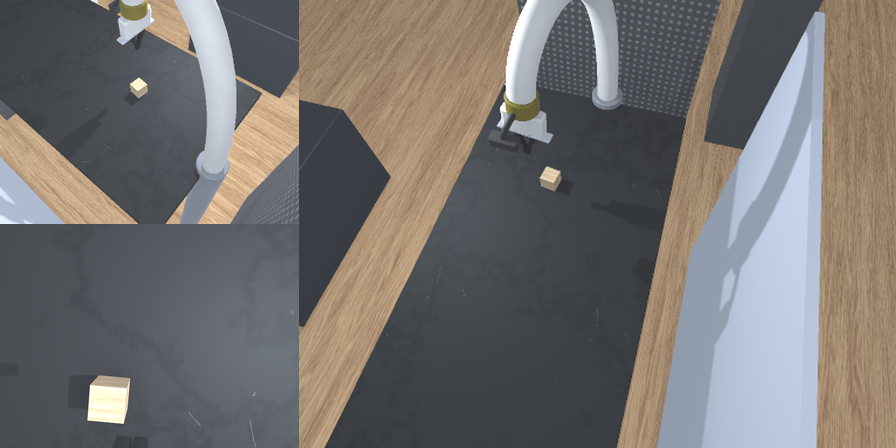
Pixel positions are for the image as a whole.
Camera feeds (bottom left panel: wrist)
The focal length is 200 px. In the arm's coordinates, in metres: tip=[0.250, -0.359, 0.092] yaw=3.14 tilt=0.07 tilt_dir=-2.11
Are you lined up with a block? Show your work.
Block: at (108, 399)
Going straight down, the gripper lands at: (142, 371)
Error right in the picture ≈ -0.035 m
Error up in the picture ≈ -0.023 m
Picture right, in the arm's axes = (cos(yaw), sin(yaw)) = (cos(3.14), sin(3.14)) = (-1.000, 0.002)
Picture up, in the arm's axes = (-sin(yaw), cos(yaw)) = (-0.002, -1.000)
Move = error right × picture right + error up × picture up = -0.035 × (-1.000, 0.002) + (-0.023) × (-0.002, -1.000) = (0.035, 0.023) m
Target = tip + move = (0.250, -0.359) + (0.035, 0.023) = (0.285, -0.336) m
Length of the move = √(0.035² + 0.023²) = 0.042 m
Lined up (within 0.02 m)? 0.042 ≥ 0.02, so no
